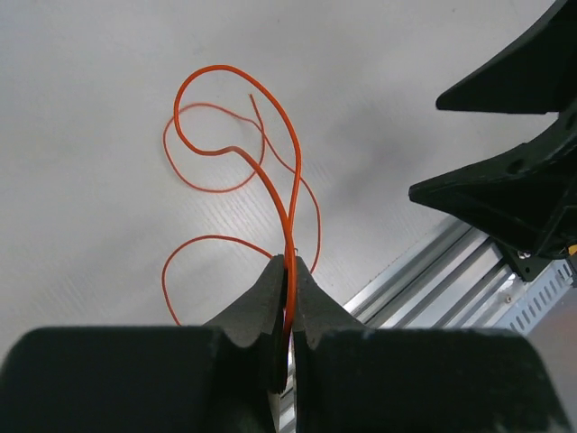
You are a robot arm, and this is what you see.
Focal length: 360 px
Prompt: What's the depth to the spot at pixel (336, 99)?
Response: 35.3 cm

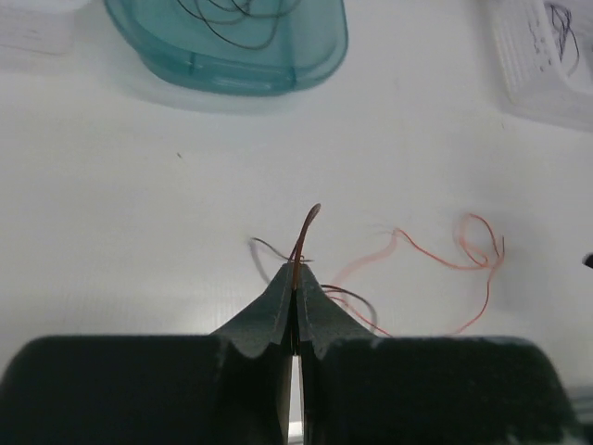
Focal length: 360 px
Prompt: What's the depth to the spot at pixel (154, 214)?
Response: 36.3 cm

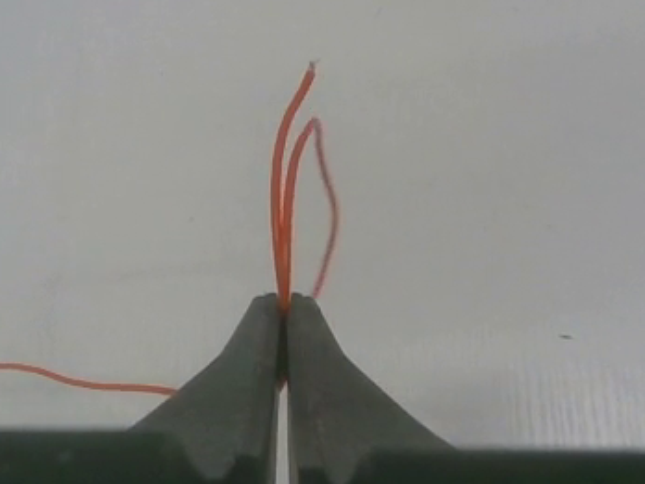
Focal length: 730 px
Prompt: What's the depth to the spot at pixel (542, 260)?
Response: 37.2 cm

